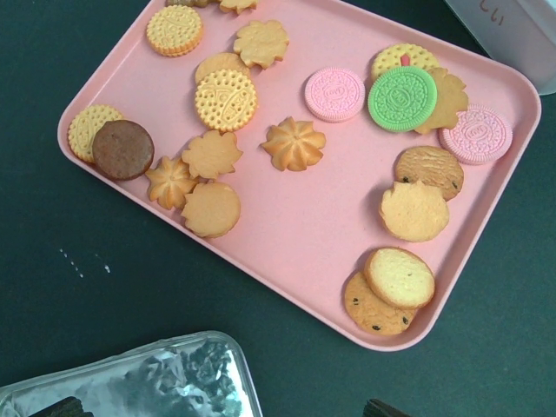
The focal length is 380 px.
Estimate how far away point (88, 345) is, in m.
0.262
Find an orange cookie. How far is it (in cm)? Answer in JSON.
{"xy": [213, 152], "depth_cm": 27.1}
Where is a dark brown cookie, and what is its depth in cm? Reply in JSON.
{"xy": [123, 149], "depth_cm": 27.3}
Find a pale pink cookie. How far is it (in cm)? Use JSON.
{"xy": [479, 138], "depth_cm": 25.4}
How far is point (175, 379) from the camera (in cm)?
24.4
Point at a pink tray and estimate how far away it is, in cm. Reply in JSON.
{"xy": [305, 234], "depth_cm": 25.9}
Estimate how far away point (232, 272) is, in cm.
26.2
